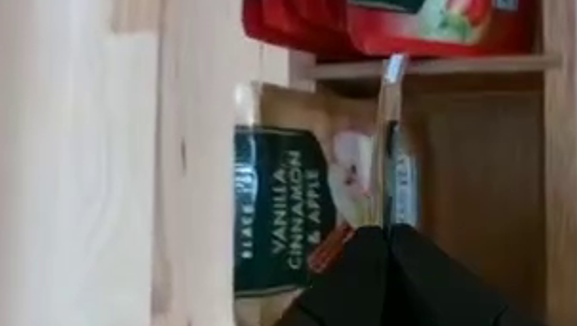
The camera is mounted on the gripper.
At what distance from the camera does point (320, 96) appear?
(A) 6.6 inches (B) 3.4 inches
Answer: A
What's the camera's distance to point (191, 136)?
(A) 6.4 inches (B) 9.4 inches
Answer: B
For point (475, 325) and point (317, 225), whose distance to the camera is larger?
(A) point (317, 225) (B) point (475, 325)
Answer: A
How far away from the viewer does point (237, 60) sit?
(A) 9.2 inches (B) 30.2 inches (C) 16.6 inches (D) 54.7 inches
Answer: A
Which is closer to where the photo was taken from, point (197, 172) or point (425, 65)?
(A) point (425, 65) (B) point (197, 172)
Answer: A
